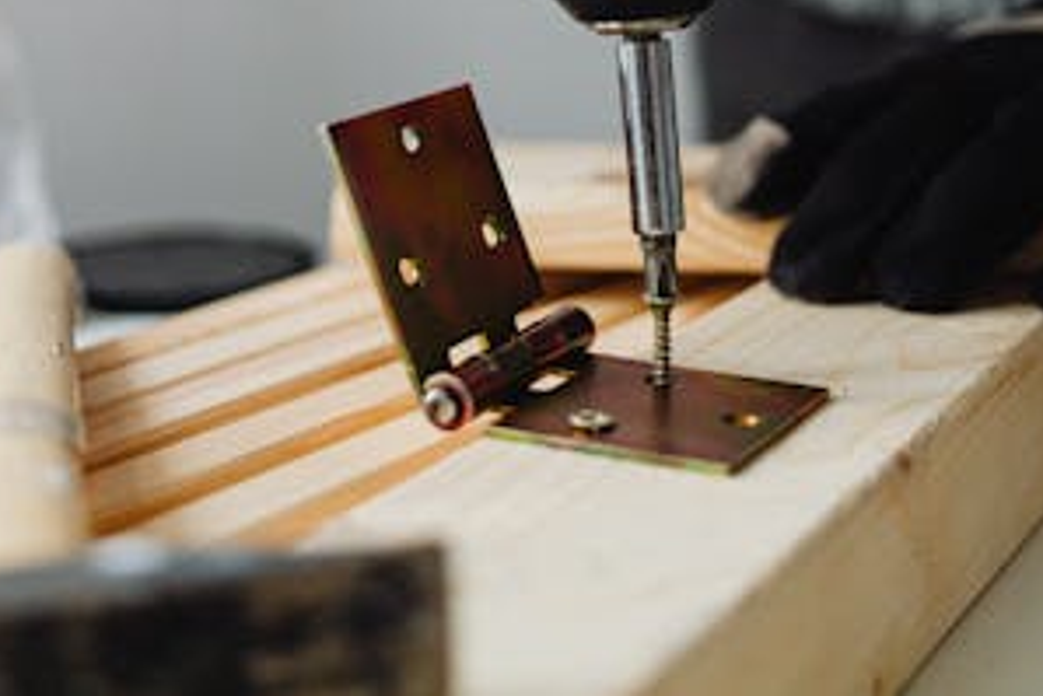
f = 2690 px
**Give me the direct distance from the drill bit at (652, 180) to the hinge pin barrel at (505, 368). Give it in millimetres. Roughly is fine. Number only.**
54

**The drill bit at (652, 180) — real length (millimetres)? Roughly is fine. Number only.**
72

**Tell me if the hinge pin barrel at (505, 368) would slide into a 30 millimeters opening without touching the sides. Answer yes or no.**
Yes

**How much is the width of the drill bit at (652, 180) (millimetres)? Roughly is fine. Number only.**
9

